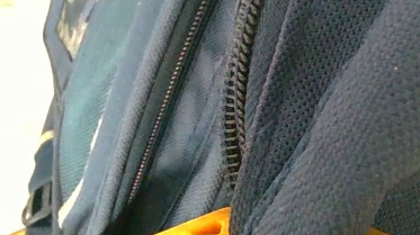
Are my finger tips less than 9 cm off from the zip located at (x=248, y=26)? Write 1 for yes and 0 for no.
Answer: 1
